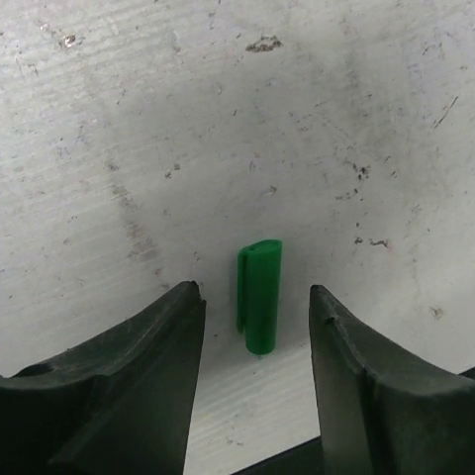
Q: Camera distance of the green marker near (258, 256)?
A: 14.8 cm or so.
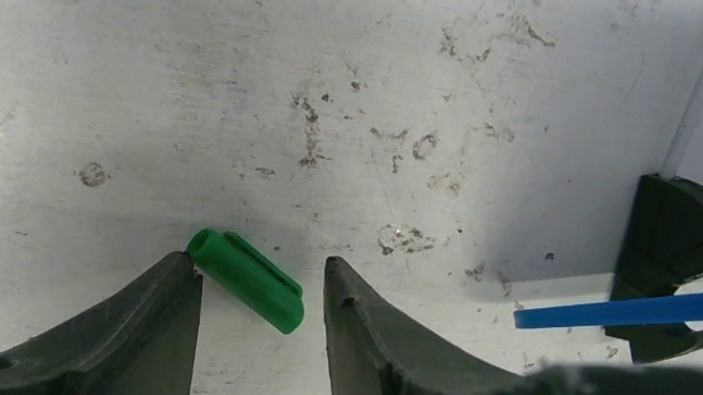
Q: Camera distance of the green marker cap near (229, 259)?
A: 15.5 cm or so.
